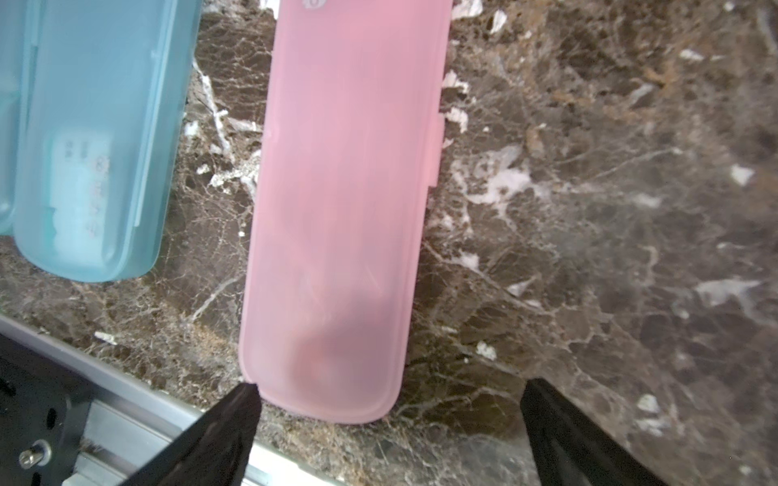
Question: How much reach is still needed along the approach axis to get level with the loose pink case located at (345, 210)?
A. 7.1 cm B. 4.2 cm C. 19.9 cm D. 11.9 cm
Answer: B

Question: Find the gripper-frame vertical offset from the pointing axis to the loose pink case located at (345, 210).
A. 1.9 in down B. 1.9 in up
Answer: B

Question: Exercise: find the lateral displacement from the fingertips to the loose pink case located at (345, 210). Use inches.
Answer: 0.7 in to the left

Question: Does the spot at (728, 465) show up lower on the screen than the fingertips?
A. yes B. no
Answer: A

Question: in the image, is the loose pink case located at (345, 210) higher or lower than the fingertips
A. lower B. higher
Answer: B

